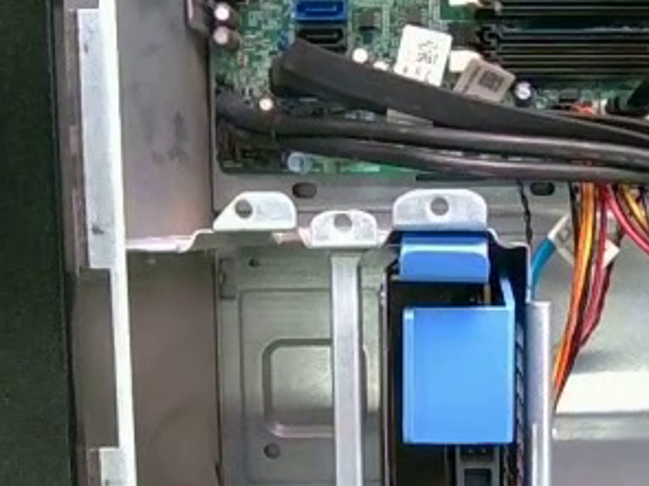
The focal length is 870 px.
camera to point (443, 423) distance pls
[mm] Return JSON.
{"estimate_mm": 162}

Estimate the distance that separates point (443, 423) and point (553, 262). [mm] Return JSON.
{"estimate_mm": 163}

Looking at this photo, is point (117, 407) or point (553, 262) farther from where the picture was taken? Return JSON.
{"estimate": "point (553, 262)"}

